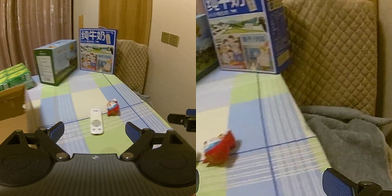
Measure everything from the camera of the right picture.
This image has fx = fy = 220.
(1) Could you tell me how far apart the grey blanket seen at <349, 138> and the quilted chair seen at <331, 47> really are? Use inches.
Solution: 12.4in
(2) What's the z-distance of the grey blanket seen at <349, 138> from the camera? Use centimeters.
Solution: 67.3cm
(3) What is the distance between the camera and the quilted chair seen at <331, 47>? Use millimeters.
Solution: 708mm
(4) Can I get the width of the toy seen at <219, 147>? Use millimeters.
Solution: 42mm
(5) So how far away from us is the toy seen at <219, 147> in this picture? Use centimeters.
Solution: 35.7cm
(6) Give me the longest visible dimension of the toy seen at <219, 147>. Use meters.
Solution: 0.070m
